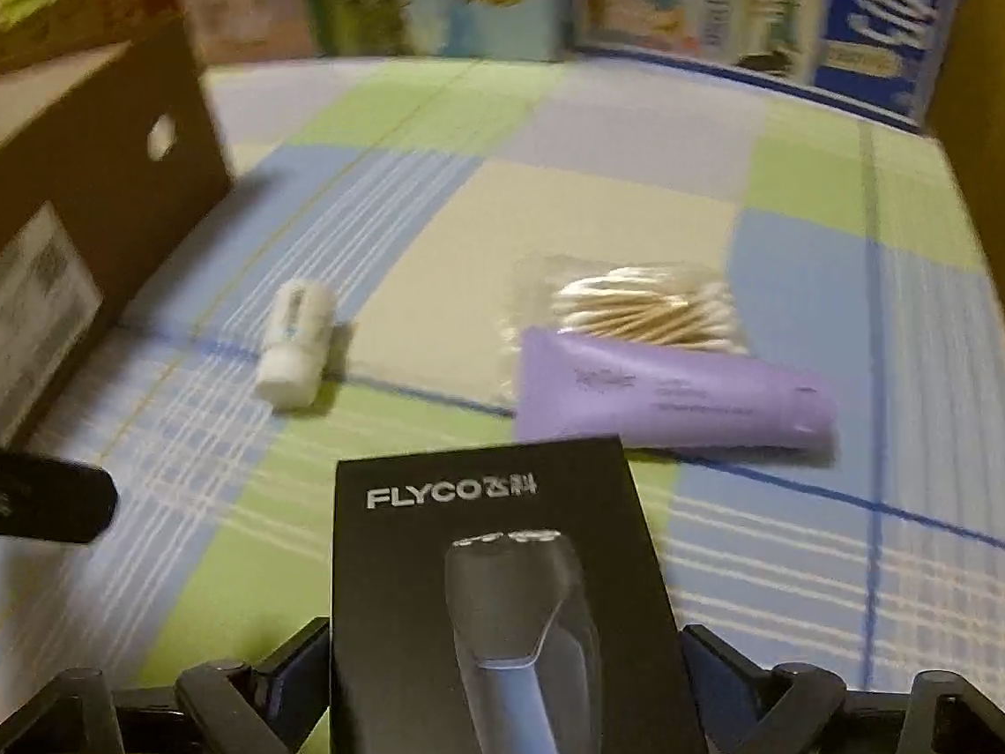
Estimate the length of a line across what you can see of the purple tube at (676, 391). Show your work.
Actual size ≈ 3.5 cm
Opposite edges: (673, 447), (680, 348)
Size in pixels = sqrt((680 - 673)^2 + (447 - 348)^2) = 99 px
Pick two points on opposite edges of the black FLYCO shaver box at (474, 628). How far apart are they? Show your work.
Actual size ≈ 7.0 cm
Opposite edges: (332, 630), (675, 627)
Size in pixels = sqrt((675 - 332)^2 + (630 - 627)^2) = 343 px
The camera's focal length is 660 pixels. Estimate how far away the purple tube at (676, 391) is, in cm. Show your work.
Depth = focal length * actual size / size in pixels = 660 * 3.5 / 99 = 23.3 cm
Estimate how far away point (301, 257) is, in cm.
30.4
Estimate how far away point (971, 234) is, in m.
0.310
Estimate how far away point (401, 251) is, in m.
0.301
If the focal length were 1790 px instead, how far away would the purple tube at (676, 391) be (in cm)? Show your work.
Depth = focal length * actual size / size in pixels = 1790 * 3.5 / 99 = 63.3 cm
